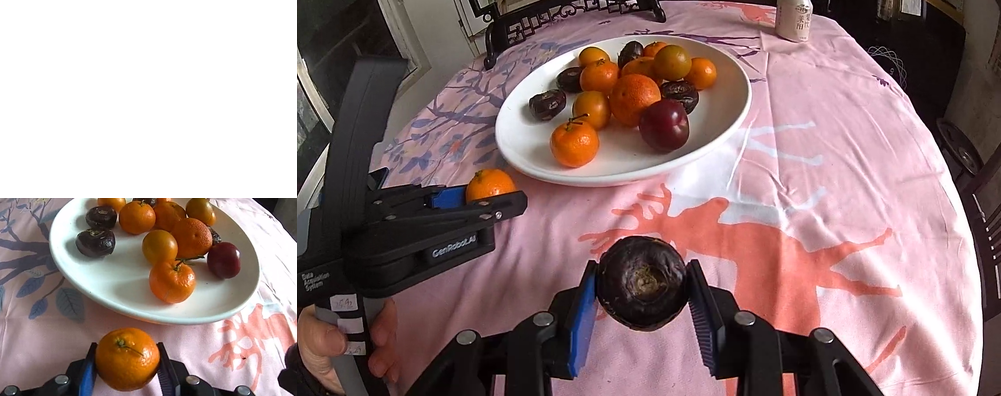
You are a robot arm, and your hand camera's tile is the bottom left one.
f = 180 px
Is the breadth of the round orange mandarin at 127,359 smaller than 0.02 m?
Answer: no
